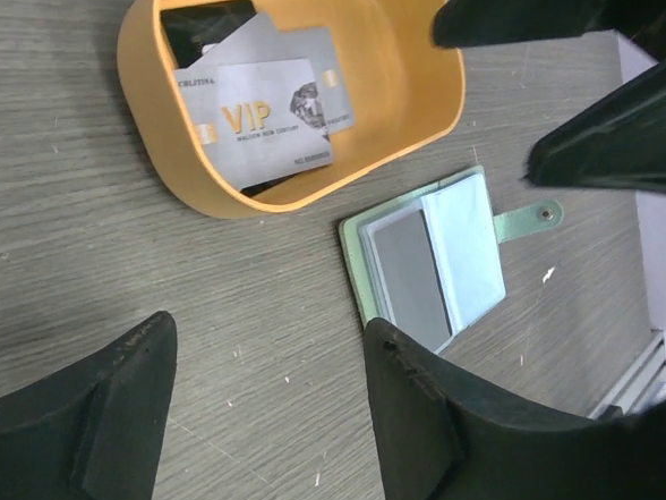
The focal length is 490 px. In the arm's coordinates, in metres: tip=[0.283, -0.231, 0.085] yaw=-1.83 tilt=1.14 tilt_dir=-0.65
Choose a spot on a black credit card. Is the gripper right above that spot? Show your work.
Black credit card: at (201, 24)
Going straight down, the gripper lands at: (164, 324)
Error right in the image ~ 0.005 m
Error up in the image ~ 0.128 m
Image right, in the arm's axes = (cos(yaw), sin(yaw)) = (cos(-1.83), sin(-1.83)) = (-0.256, -0.967)
Image up, in the arm's axes = (-sin(yaw), cos(yaw)) = (0.967, -0.256)
Move = error right * image right + error up * image up = 0.005 * (-0.256, -0.967) + 0.128 * (0.967, -0.256) = (0.122, -0.038) m
Goal = tip + move = (0.283, -0.231) + (0.122, -0.038) = (0.405, -0.269) m
Distance to move = sqrt(0.122**2 + (-0.038)**2) = 0.128 m
Lined up (within 0.02 m)? 0.128 >= 0.02, so no
